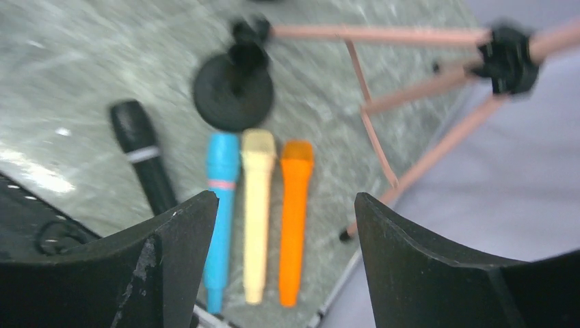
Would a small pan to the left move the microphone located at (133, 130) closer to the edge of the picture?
no
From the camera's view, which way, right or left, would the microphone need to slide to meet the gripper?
right
